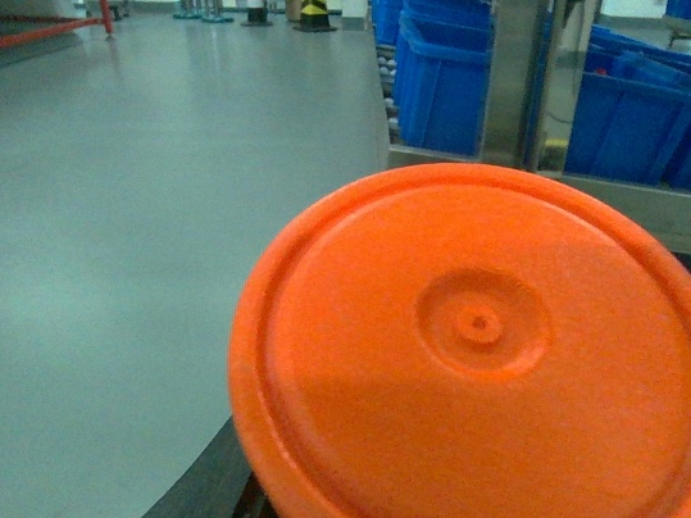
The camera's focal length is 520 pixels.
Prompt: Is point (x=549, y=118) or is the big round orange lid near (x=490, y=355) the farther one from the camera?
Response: Point (x=549, y=118).

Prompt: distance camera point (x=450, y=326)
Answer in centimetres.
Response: Around 7.1 cm.

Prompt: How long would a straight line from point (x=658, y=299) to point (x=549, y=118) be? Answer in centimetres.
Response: Around 65.5 cm.

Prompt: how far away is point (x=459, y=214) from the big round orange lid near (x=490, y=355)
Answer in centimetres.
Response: Around 2.0 cm.

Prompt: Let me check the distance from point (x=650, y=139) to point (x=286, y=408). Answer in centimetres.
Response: Around 91.9 cm.

